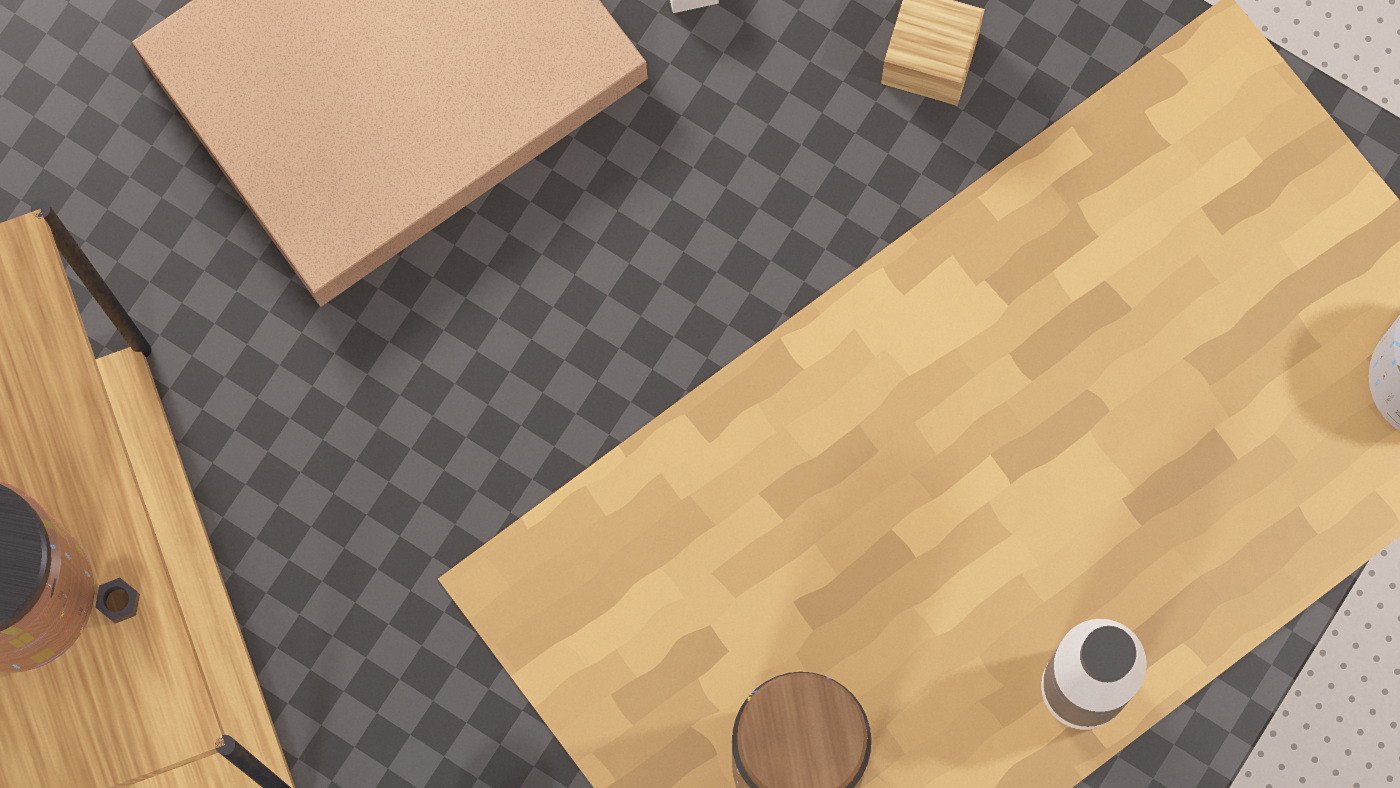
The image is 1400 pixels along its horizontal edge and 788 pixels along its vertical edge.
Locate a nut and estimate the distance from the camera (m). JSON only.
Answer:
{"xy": [109, 589], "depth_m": 1.812}

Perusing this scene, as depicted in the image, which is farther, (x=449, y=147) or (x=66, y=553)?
(x=449, y=147)

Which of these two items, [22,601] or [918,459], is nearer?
[22,601]

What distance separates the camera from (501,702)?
213.8 centimetres

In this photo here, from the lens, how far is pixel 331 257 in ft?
7.079

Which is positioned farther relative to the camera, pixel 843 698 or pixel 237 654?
pixel 237 654

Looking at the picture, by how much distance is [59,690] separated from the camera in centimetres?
181.0

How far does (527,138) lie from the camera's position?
7.125 feet

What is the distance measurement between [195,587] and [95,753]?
34.0 cm

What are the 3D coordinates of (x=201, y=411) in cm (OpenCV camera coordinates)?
(-30.0, 1.1, 217.6)

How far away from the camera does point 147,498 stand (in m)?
2.148

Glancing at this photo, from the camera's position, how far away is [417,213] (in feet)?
7.096

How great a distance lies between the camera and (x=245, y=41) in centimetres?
218.6

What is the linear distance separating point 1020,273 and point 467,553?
14.71 inches

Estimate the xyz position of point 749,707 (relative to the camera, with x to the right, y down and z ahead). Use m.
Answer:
(0.027, 0.172, 1.988)

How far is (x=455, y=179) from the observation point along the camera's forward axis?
216.7 centimetres

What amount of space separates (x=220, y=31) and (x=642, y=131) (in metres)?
0.262

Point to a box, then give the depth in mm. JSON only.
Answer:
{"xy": [380, 109], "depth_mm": 2176}

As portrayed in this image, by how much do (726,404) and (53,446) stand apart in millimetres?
482
